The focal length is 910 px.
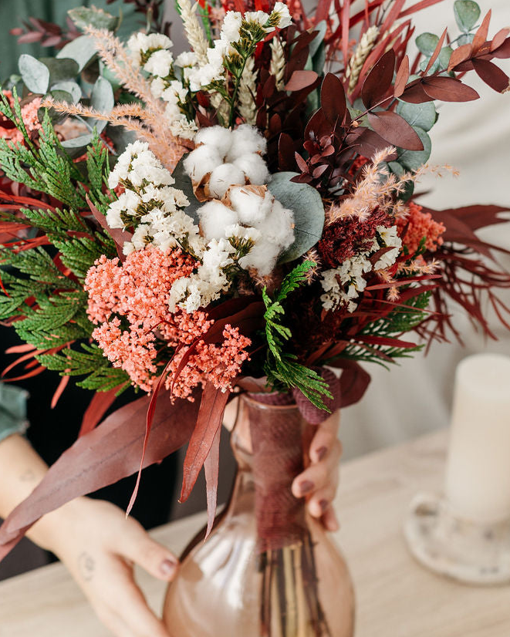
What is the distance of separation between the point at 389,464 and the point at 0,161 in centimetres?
58

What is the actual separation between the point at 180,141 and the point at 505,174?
3.61 feet

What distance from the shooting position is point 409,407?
1.52 meters

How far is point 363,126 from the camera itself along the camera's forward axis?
0.43 m

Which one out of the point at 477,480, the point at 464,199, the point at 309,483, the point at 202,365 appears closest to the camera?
the point at 202,365

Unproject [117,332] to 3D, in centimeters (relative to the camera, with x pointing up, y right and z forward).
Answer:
(-1, -6, 42)

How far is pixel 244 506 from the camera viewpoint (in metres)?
0.59

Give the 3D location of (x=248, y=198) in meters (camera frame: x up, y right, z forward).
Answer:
(0.05, 0.00, 0.40)

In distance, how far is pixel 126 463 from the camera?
18.8 inches

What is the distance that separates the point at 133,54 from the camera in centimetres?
47

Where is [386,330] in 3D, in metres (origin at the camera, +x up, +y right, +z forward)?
(-0.01, 0.07, 0.50)

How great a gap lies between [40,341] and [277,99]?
6.9 inches

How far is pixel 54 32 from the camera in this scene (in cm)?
55

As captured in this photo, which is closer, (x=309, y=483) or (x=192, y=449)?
(x=192, y=449)

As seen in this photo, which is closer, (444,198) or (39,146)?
(39,146)

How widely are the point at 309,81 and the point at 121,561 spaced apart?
15.3 inches

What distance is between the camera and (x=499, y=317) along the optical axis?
1.70ft

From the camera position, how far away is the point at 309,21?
49 centimetres

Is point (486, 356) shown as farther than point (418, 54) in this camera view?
Yes

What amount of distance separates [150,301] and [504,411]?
1.38 ft

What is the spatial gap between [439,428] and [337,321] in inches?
42.6

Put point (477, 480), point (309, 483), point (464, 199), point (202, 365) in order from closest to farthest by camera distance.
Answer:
point (202, 365) → point (309, 483) → point (477, 480) → point (464, 199)

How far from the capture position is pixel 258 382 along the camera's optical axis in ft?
1.63
